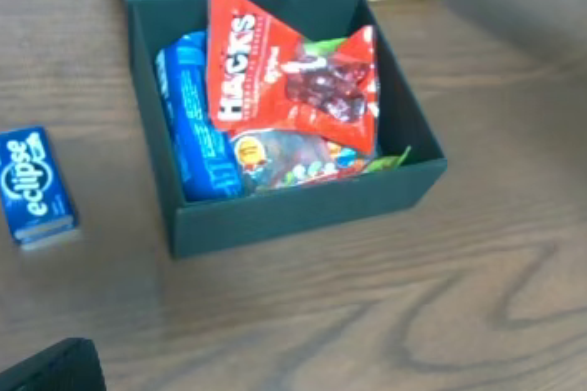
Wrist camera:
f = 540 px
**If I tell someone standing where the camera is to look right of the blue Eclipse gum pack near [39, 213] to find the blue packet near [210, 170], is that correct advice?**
yes

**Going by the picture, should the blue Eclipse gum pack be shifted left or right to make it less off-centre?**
right

